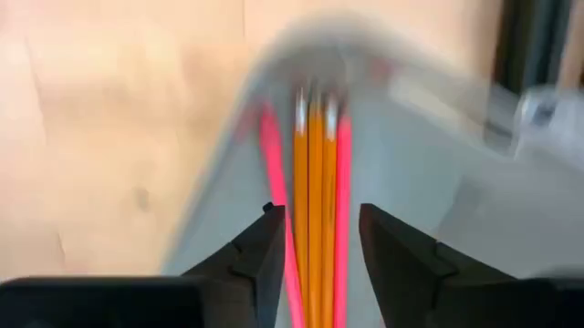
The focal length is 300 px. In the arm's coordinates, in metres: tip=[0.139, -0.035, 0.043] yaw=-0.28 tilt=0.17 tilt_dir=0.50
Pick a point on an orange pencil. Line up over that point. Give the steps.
Orange pencil: at (315, 110)
Spot straight below the gripper: (301, 177)
Gap right in the picture ≈ 0.007 m
Gap up in the picture ≈ 0.035 m
Picture right, in the arm's axes = (cos(yaw), sin(yaw)) = (cos(-0.28), sin(-0.28)) = (0.961, -0.276)
Picture up, in the arm's axes = (-sin(yaw), cos(yaw)) = (0.276, 0.961)
Move = gap right · picture right + gap up · picture up = 0.007 · (0.961, -0.276) + 0.035 · (0.276, 0.961) = (0.016, 0.032) m
New position = tip + move = (0.139, -0.035) + (0.016, 0.032) = (0.155, -0.003) m
Length of the move = √(0.016² + 0.032²) = 0.036 m
Already lined up (within 0.02 m)? 0.036 ≥ 0.02, so no
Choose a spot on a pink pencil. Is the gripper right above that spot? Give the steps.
Pink pencil: at (270, 140)
Spot straight below the gripper: (301, 177)
Gap right in the picture ≈ -0.016 m
Gap up in the picture ≈ 0.019 m
Picture right, in the arm's axes = (cos(yaw), sin(yaw)) = (cos(-0.28), sin(-0.28)) = (0.961, -0.276)
Picture up, in the arm's axes = (-sin(yaw), cos(yaw)) = (0.276, 0.961)
Move = gap right · picture right + gap up · picture up = -0.016 · (0.961, -0.276) + 0.019 · (0.276, 0.961) = (-0.010, 0.023) m
New position = tip + move = (0.139, -0.035) + (-0.010, 0.023) = (0.129, -0.012) m
Length of the move = √((-0.010)² + 0.023²) = 0.025 m
Lined up (within 0.02 m)? 0.025 ≥ 0.02, so no
